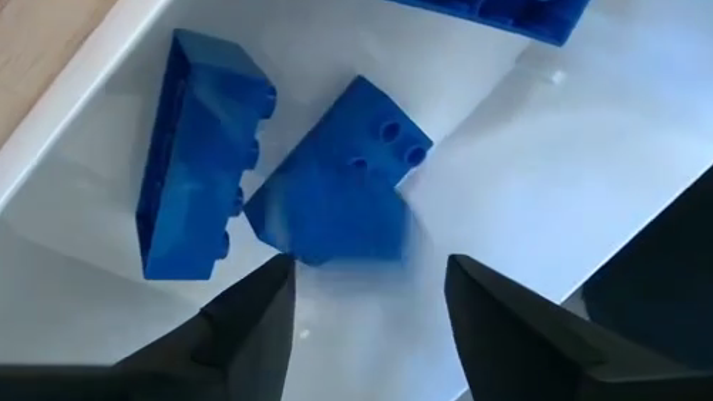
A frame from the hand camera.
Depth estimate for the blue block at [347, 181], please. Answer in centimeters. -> 15.9 centimeters
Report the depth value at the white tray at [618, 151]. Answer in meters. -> 0.154 meters
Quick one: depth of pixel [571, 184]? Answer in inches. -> 6.3 inches
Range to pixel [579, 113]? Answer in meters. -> 0.167 meters
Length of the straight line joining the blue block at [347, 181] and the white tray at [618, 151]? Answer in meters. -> 0.090 meters
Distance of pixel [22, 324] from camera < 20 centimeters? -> yes
